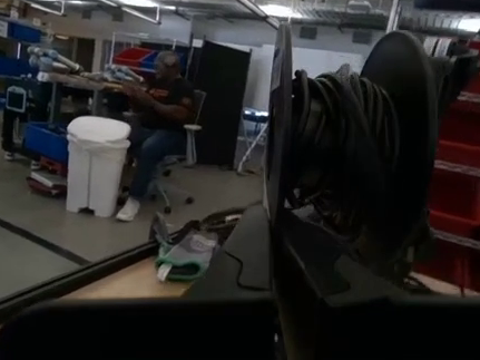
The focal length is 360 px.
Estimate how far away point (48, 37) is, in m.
5.160
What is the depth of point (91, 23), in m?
5.309
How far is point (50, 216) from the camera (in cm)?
258.0
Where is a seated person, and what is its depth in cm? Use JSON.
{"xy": [154, 109], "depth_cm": 303.2}
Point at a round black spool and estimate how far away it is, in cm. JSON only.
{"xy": [375, 136], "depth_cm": 11.2}
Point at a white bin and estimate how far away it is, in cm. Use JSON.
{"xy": [96, 159], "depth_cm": 267.6}
